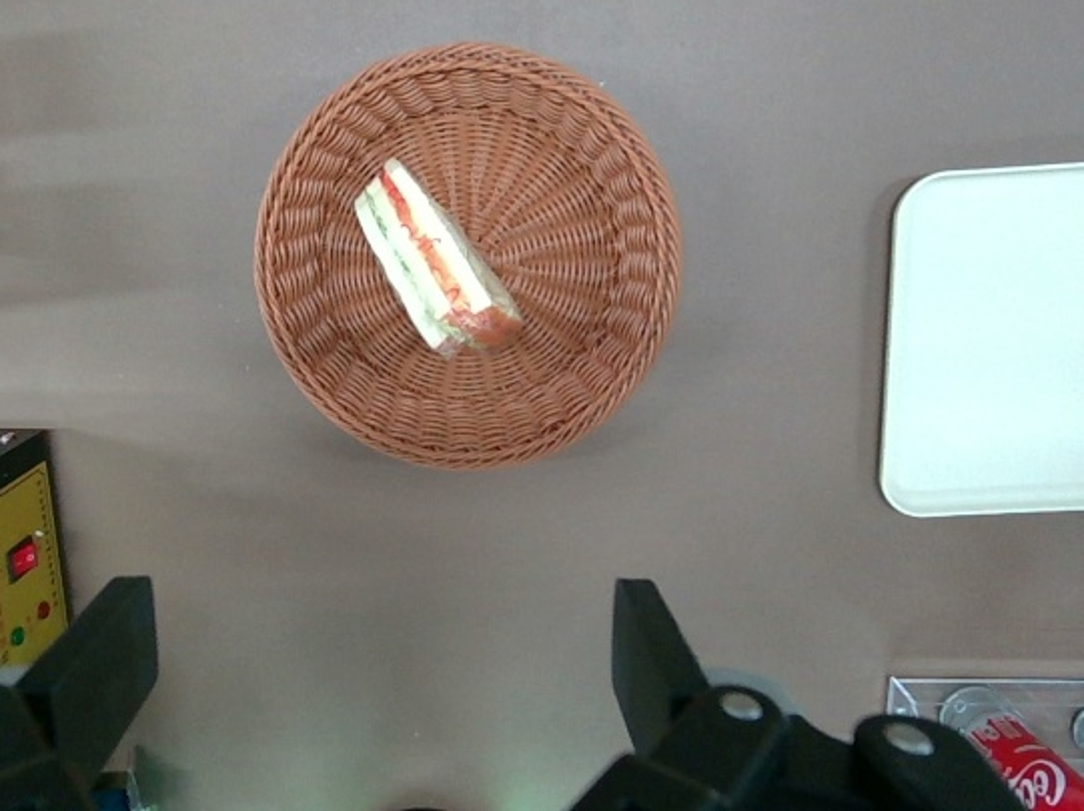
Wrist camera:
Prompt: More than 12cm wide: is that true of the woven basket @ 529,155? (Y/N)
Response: Y

